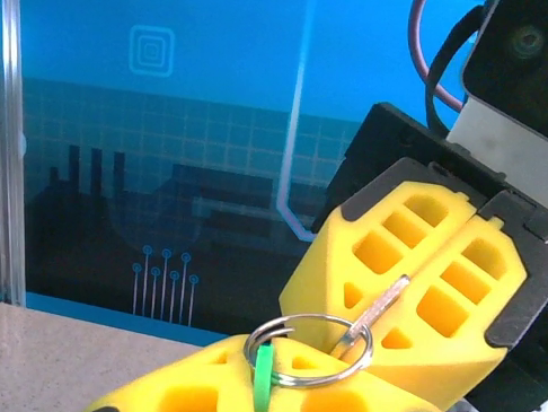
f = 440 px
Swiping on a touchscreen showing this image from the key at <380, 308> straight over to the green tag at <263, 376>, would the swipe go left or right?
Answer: left
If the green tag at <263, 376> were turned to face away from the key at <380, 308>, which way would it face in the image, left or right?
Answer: left
